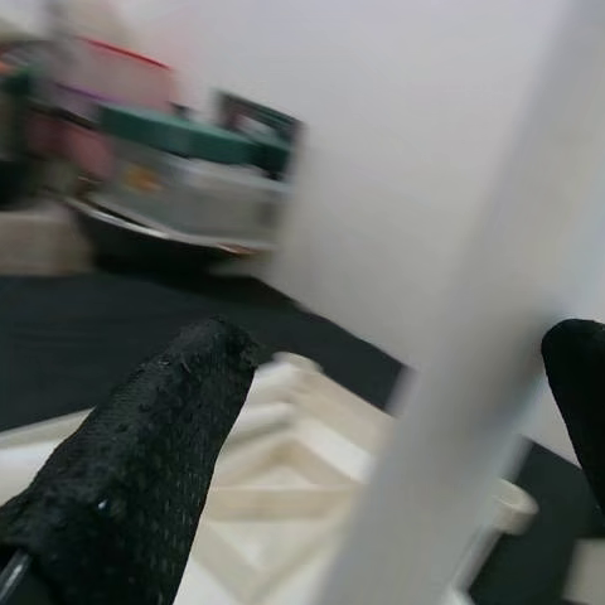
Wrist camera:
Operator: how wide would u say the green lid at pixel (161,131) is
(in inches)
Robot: 2 inches, roughly.
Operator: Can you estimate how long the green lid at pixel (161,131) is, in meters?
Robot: 0.25 meters.
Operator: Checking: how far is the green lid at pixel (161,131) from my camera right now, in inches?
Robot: 32 inches, roughly.
